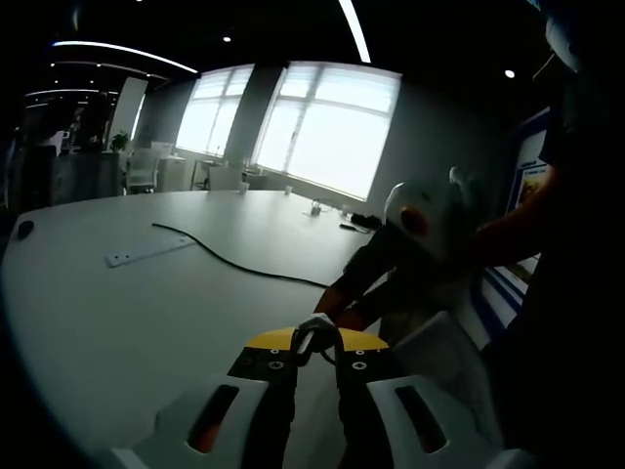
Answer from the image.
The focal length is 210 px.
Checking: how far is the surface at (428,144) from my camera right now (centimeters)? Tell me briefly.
Along the camera's viewing axis, the surface at (428,144) is 206.2 centimeters out.

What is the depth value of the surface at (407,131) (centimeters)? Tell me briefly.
Looking through the camera, the surface at (407,131) is about 213.9 centimeters away.

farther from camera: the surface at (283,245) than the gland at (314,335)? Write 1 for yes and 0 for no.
1

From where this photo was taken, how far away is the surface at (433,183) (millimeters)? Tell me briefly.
From the lens, the surface at (433,183) is about 146 millimeters away.

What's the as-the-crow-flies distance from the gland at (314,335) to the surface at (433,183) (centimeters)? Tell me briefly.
As the crow flies, the gland at (314,335) to the surface at (433,183) is 14.5 centimeters.

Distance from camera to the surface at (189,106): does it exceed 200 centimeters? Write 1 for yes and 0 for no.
1

